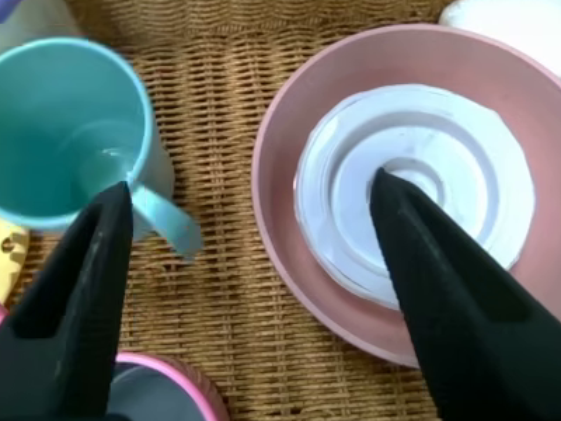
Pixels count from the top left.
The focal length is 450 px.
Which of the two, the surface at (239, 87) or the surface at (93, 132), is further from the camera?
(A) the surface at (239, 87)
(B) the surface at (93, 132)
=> (A) the surface at (239, 87)
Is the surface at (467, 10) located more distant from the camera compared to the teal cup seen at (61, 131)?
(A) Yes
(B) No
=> (A) Yes
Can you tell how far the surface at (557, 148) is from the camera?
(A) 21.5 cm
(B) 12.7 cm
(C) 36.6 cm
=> (A) 21.5 cm
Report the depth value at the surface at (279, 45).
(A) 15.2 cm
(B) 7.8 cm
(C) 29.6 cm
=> (C) 29.6 cm
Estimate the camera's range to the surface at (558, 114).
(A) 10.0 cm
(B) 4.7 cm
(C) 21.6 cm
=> (C) 21.6 cm
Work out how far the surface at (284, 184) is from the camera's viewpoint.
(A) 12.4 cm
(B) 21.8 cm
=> (B) 21.8 cm
